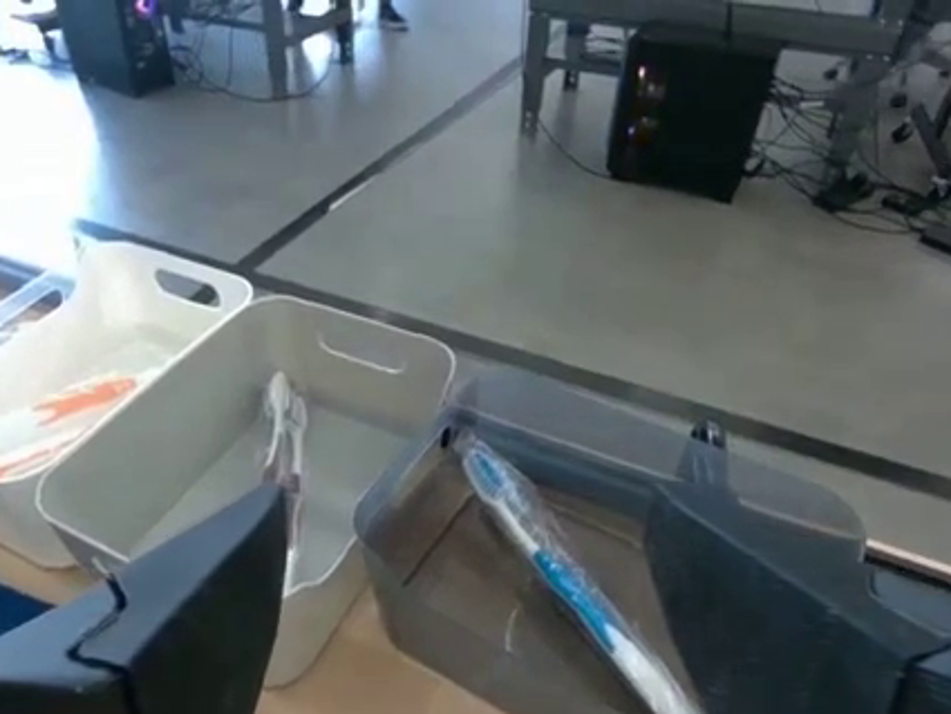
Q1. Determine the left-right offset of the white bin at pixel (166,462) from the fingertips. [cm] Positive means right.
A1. -15.0

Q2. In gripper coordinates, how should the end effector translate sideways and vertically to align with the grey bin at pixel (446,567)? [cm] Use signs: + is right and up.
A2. [0.6, -16.6]

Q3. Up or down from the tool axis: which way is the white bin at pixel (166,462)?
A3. down

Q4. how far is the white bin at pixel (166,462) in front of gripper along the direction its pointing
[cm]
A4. 27.2

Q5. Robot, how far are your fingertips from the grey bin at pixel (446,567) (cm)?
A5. 28.9

